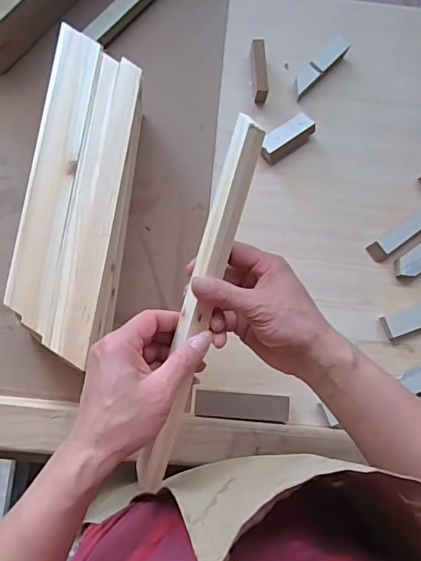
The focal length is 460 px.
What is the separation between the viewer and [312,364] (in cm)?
40.8

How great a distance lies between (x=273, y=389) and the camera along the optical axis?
1.846ft

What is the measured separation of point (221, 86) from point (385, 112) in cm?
22.8

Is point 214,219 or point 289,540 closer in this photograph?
point 289,540

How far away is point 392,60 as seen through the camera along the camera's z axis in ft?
2.15

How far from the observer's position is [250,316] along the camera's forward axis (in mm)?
398

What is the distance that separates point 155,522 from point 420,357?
370 millimetres

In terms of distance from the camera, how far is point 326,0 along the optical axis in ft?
2.15

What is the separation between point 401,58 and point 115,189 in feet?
1.50

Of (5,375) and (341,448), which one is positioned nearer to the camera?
(341,448)

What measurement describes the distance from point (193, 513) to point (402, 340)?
376mm

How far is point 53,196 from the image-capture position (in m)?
0.52

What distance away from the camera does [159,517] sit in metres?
0.41

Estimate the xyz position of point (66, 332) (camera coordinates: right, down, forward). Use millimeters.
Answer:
(-151, 55, 485)

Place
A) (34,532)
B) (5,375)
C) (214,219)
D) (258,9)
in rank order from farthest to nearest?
(258,9), (5,375), (214,219), (34,532)

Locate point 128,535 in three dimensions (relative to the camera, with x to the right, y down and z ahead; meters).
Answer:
(-0.071, 0.223, 0.407)

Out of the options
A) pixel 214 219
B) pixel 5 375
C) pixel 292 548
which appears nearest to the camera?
pixel 292 548

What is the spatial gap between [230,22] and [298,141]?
0.649 ft

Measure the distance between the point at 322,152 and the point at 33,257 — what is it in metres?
0.39

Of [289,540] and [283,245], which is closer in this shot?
[289,540]

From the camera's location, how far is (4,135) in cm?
61.3

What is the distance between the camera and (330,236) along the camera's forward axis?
1.979 ft

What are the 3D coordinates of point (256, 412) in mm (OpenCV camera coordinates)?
(56, 159, 561)
